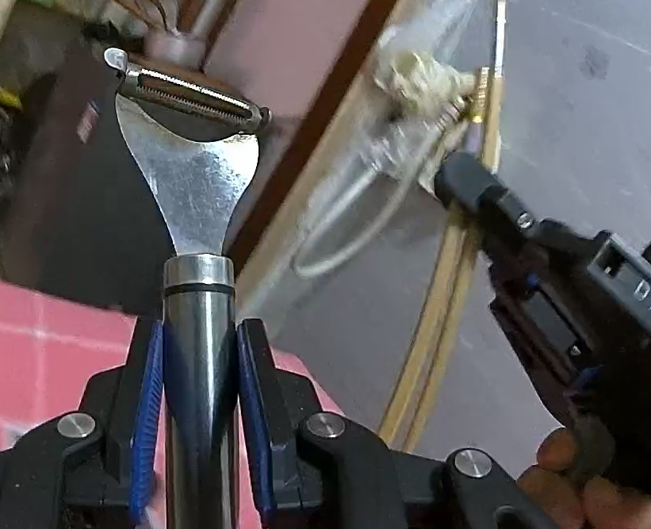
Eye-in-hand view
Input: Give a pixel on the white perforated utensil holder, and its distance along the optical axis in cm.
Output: Can't see any white perforated utensil holder
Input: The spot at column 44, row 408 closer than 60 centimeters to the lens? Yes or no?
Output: Yes
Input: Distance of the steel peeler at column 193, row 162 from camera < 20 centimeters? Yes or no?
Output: Yes
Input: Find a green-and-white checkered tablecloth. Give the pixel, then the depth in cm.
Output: Green-and-white checkered tablecloth not visible
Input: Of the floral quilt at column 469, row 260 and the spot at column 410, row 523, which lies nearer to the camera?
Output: Not in view
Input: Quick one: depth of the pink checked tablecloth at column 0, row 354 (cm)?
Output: 35.7
